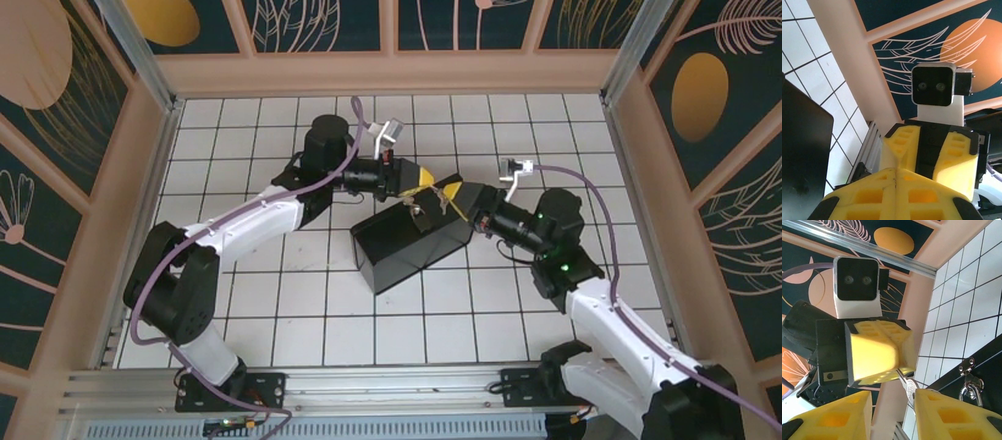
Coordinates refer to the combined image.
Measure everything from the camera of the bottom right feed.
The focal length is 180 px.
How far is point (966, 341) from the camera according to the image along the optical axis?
0.485 metres

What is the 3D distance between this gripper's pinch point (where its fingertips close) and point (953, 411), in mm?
33

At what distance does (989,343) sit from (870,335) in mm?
101

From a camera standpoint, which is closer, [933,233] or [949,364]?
[949,364]

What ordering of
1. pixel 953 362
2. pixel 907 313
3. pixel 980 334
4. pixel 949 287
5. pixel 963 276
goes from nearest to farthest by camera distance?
pixel 980 334 < pixel 953 362 < pixel 963 276 < pixel 949 287 < pixel 907 313

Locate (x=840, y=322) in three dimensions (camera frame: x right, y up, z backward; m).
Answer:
(-0.051, 0.008, -0.175)

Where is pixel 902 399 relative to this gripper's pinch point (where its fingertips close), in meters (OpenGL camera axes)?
(0.045, -0.273, -0.707)

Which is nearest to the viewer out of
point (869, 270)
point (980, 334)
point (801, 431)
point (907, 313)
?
point (801, 431)

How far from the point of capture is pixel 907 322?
33.46 inches

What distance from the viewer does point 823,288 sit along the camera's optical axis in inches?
30.73

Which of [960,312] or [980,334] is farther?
[960,312]

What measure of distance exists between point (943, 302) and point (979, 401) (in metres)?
0.576

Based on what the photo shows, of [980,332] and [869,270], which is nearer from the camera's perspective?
[869,270]

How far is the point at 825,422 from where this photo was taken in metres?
0.069

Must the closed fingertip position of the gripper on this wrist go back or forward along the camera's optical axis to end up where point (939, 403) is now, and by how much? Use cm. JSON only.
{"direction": "back", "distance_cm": 2.0}

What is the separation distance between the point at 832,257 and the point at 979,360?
809mm

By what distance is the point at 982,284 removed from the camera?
1.582ft

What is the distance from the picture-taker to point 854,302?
0.609ft

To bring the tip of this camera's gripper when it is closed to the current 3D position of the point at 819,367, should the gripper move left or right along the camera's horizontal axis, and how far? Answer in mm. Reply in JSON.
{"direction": "left", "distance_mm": 70}

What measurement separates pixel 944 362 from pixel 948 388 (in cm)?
37.6

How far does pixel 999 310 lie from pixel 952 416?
0.400 m

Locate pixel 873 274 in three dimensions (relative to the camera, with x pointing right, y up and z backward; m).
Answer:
(-0.018, 0.055, -0.181)

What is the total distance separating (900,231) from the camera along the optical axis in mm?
708

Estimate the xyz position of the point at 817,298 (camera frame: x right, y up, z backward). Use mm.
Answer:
(-322, 135, -770)

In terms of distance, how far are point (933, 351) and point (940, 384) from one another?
0.448 meters

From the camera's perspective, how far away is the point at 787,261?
0.761 m

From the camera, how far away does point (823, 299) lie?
77.5 cm
